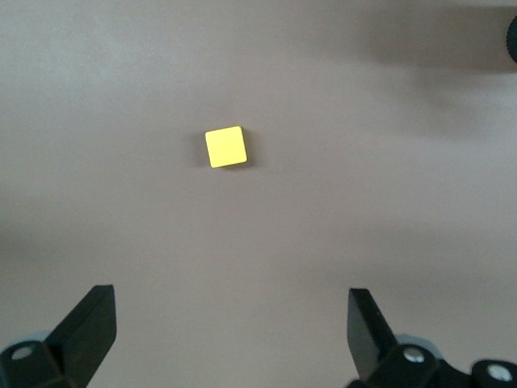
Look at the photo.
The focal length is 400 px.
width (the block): 5.3 cm.
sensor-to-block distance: 54.6 cm.
